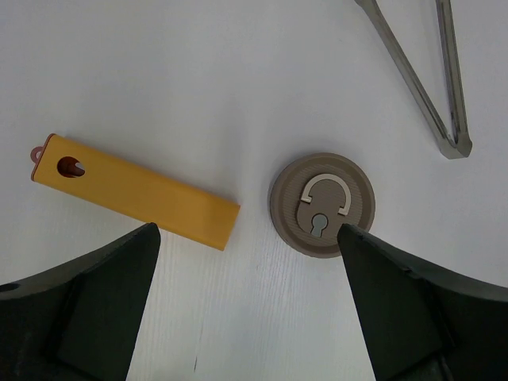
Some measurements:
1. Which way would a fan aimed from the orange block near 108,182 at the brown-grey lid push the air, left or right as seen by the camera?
Right.
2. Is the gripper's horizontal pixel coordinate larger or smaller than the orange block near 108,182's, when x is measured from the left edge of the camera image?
Larger.
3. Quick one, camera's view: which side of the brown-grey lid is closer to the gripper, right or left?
Left.
